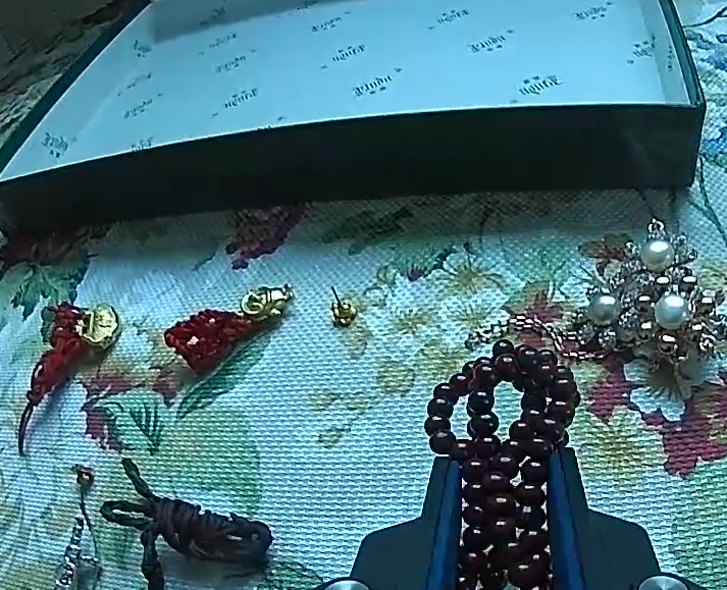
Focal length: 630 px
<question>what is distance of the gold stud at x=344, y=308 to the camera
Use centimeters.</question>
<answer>In camera coordinates, the gold stud at x=344, y=308 has a depth of 19.2 cm.</answer>
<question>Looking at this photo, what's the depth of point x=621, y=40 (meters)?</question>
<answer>Point x=621, y=40 sits 0.256 m from the camera.</answer>
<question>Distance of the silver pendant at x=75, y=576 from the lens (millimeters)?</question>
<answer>The silver pendant at x=75, y=576 appears at a camera distance of 153 mm.</answer>
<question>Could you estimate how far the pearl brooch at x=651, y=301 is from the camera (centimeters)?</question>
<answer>Relative to the camera, the pearl brooch at x=651, y=301 sits at a depth of 15.0 cm.</answer>
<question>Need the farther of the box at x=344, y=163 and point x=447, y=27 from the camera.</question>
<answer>Of the box at x=344, y=163 and point x=447, y=27, the one with the larger depth is point x=447, y=27.</answer>
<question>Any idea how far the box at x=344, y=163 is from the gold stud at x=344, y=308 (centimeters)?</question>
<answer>From the box at x=344, y=163 to the gold stud at x=344, y=308 it is 5.4 cm.</answer>
